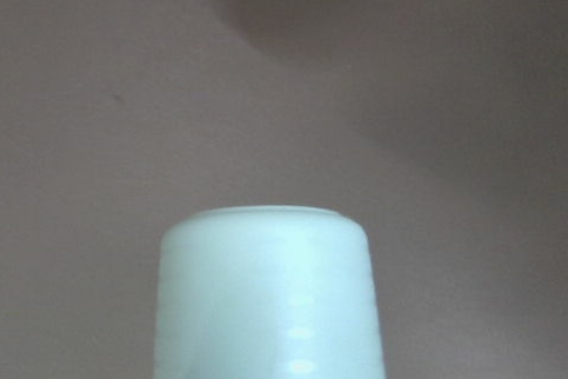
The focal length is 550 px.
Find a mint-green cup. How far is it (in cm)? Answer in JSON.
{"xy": [268, 336], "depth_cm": 10.5}
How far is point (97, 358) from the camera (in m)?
0.466
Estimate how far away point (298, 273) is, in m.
0.111
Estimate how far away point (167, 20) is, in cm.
15.7
